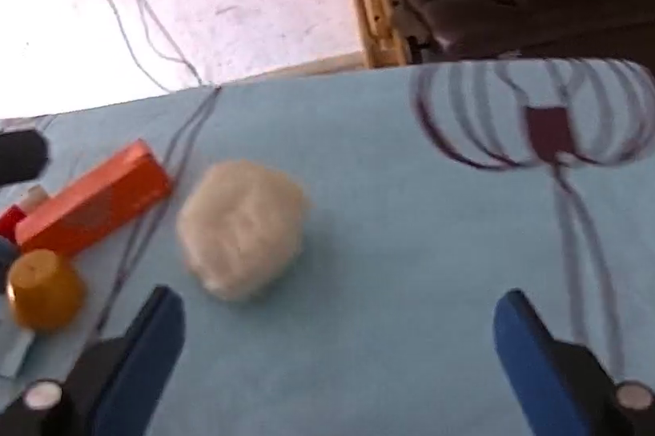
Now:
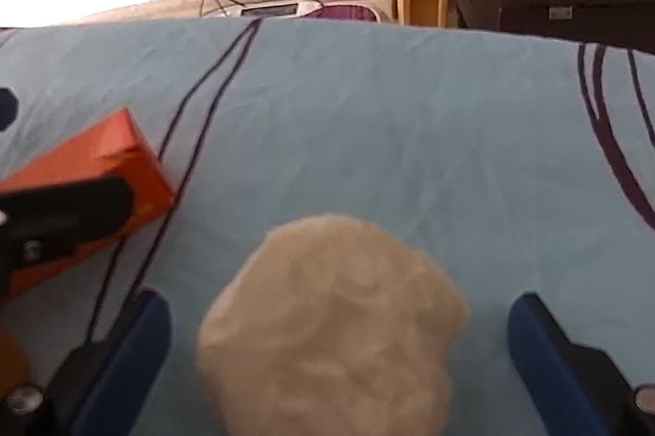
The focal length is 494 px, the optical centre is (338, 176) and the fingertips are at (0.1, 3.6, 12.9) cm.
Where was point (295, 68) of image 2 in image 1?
[244, 109]
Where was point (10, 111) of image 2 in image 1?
[44, 145]
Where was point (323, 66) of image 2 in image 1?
[256, 107]
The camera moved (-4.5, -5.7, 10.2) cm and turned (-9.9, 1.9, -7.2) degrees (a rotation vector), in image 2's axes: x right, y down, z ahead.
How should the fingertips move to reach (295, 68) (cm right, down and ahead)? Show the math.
Match in image 1: (244, 109)
Lens distortion: small
With the camera's turn undone = (244, 109) rotated by (9.9, -1.9, 7.2) degrees = (238, 5)
Parallax in y = 5 - 68 = -63 px
Pixels from centre = 5 - 176 = -171 px
Depth = (focal length × move down - pixels from centre × move ahead) / parallax = (494 × (-5.7) - (-171) × 10.2) / (-63) = (-2815.8 - (-1744.2)) / (-63) = -1071.6 / (-63) = 17.0 cm
Right of the camera = (x - centre x) × depth / focal length = (295 - 338) × 17.0 / 494 = -1.5 cm
Down from the camera = (y - centre y) × depth / focal length = (68 - 176) × 17.0 / 494 = -3.7 cm
Offset = (right, down, depth) - fingertips = (-1.5, -3.7, 17.0) - (0.1, 3.6, 12.9) = (-1.6, -7.3, 4.1) cm
Between the fingers? no
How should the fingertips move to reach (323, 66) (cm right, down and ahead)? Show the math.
Match in image 1: (256, 107)
Lens distortion: small
With the camera's turn undone = (256, 107) rotated by (9.9, -1.9, 7.2) degrees = (251, 5)
Parallax in x = 251 - 323 = -72 px
Pixels from centre = 251 - 338 = -87 px
Depth = (focal length × move right - pixels from centre × move ahead) / parallax = (494 × (-4.5) - (-87) × 10.2) / (-72) = (-2223 - (-887.4)) / (-72) = -1335.6 / (-72) = 18.5 cm
Right of the camera = (x - centre x) × depth / focal length = (323 - 338) × 18.5 / 494 = -0.6 cm
Down from the camera = (y - centre y) × depth / focal length = (66 - 176) × 18.5 / 494 = -4.1 cm
Offset = (right, down, depth) - fingertips = (-0.6, -4.1, 18.5) - (0.1, 3.6, 12.9) = (-0.7, -7.7, 5.6) cm
Between the fingers? no
